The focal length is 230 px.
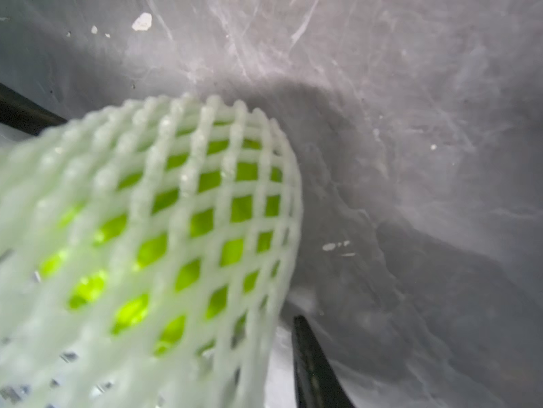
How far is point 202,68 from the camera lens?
0.112m

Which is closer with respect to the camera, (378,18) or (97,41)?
(378,18)

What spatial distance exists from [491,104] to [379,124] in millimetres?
36

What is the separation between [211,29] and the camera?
109mm

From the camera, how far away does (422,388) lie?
0.326 feet

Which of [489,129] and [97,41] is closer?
[489,129]

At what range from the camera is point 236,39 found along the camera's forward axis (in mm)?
106

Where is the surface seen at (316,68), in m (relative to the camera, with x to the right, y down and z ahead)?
(0.019, -0.054, 0.098)

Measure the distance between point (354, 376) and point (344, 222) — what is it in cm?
6.5

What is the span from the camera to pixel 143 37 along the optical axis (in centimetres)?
11.9

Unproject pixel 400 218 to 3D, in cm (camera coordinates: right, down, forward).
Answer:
(5.2, 0.5, 9.5)

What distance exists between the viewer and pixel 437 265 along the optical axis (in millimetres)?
94

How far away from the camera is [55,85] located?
0.459ft

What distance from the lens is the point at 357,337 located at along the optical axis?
0.104m

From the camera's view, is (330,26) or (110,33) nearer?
(330,26)

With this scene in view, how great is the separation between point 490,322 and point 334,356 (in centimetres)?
6.1

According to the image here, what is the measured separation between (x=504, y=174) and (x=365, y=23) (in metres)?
0.074
